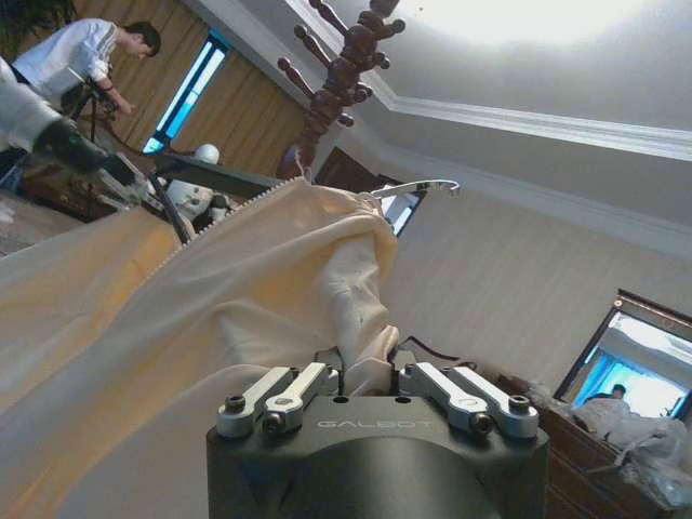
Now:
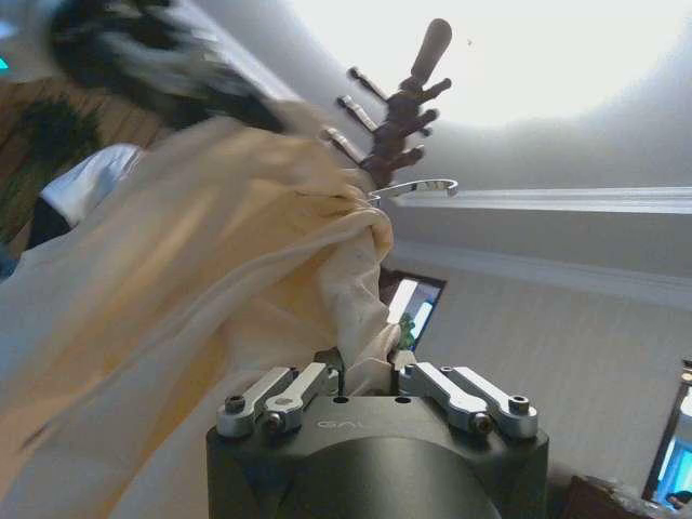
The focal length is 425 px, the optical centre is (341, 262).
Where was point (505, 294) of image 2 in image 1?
[479, 209]
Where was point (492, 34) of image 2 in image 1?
out of view
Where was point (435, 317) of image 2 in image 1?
[412, 223]
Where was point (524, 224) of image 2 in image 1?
[506, 143]
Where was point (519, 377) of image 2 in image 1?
[477, 287]
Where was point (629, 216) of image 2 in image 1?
[601, 148]
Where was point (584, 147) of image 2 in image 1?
[570, 72]
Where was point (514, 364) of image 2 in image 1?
[474, 275]
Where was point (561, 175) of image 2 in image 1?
[546, 98]
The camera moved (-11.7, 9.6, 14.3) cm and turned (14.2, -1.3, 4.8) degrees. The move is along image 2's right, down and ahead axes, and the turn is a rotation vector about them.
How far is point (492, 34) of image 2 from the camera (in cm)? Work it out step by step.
Match in image 1: out of view, so can't triangulate
Depth by eye ≈ 208.5 cm
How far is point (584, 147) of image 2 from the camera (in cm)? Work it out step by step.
Match in image 1: (570, 72)
Lens distortion: small
Corrected for the turn = (570, 72) rotated by (-14.2, 1.3, -4.8) degrees = (552, 169)
Parallax in x = 552 - 584 = -32 px
Pixels from centre = 552 - 341 = 211 px
Depth = (focal length · move right - pixels from centre · move ahead) / parallax = (425 · (-11.7) - 211 · 14.3) / (-32) = (-4972.5 - 3017.3) / (-32) = -7989.8 / (-32) = 249.7 cm
